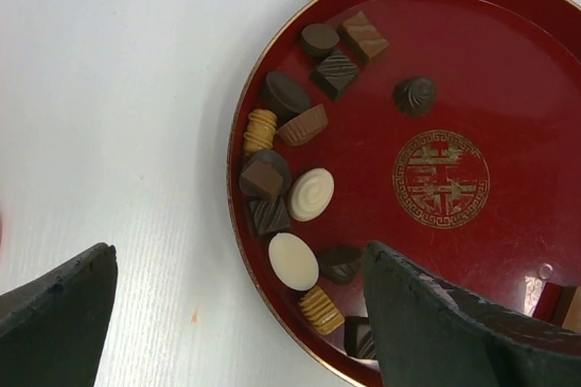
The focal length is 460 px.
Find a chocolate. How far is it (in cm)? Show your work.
Position in the image: (334, 74)
Edge pixels: (321, 88), (350, 59)
Span in the image = sqrt((350 - 321)^2 + (88 - 59)^2) = 41 px
Physical span ≈ 2.9 cm
Depth = focal length * physical span / span in the image = 460 * 2.9 / 41 = 32.5 cm
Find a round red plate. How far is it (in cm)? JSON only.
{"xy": [552, 210], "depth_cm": 32.3}
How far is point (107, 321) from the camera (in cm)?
13.5
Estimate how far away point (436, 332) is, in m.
0.091
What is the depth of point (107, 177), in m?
0.318
